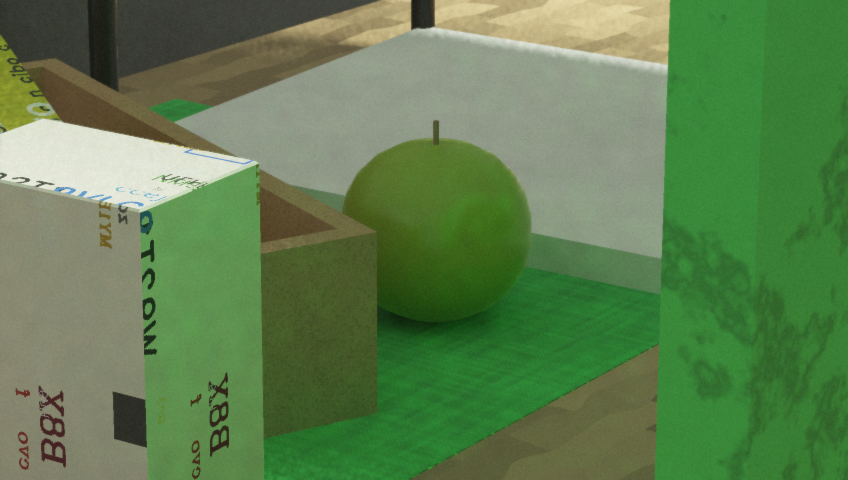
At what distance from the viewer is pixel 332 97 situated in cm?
148.5

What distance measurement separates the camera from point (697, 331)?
1.717ft

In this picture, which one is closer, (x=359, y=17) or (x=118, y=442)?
(x=118, y=442)

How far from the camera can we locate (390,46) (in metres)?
1.585

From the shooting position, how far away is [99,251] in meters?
0.871

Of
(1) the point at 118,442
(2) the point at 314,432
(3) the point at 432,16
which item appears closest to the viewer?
(1) the point at 118,442

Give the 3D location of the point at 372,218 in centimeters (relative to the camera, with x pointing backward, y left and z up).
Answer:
(-117.9, 2.1, 0.9)

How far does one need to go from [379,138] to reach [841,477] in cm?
87.0

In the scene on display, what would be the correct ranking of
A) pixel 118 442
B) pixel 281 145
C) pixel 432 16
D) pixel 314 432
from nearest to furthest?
1. pixel 118 442
2. pixel 314 432
3. pixel 281 145
4. pixel 432 16

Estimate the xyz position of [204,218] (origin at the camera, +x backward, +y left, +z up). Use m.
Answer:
(-0.886, 0.069, 0.007)

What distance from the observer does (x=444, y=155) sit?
3.894 feet

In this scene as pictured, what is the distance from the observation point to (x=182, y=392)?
2.930ft

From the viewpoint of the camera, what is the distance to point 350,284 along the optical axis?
1.090 metres

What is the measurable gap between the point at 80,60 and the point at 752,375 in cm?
138.9

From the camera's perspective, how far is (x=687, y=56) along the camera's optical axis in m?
0.509

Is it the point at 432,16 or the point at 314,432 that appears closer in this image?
the point at 314,432

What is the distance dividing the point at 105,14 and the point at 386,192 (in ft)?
0.825

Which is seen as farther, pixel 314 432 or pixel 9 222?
pixel 314 432

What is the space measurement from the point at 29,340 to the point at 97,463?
44mm

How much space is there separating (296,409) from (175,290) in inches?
8.67

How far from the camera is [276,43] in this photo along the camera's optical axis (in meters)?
1.658

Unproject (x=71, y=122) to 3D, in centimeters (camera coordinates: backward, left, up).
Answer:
(-130.0, 16.2, 5.4)

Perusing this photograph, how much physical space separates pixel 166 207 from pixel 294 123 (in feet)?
1.878
